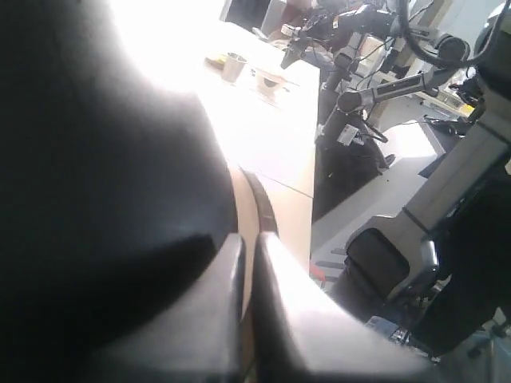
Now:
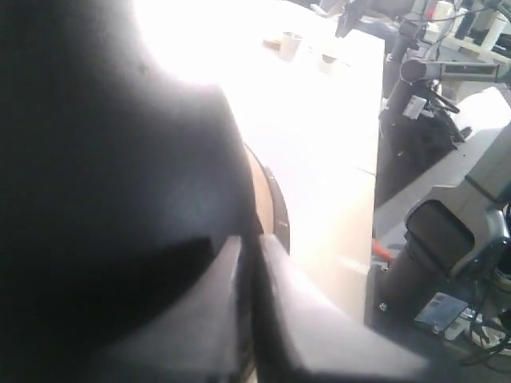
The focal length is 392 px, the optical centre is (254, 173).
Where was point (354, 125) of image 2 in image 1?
[293, 149]
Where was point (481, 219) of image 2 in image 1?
[415, 249]
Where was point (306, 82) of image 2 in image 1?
[248, 103]
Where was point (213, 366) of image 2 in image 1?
on the gripper
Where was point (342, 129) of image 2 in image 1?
[283, 152]
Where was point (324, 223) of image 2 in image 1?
hidden
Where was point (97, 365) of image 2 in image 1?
on the gripper
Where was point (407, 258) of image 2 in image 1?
[347, 282]
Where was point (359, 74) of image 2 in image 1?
[297, 100]
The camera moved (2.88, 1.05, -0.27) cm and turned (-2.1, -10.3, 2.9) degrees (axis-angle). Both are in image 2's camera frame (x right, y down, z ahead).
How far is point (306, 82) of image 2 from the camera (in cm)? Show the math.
Match in image 1: (248, 103)
Lens distortion: small
Corrected for the turn = (248, 103) rotated by (2.1, 10.3, -2.9) degrees = (315, 86)
Disparity in x = 315 − 306 = 9 px, too small to triangulate
Depth ≈ 115.1 cm
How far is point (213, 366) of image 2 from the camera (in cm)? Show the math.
Match in image 1: it moves with the camera, so can't triangulate
Depth ≈ 5.2 cm
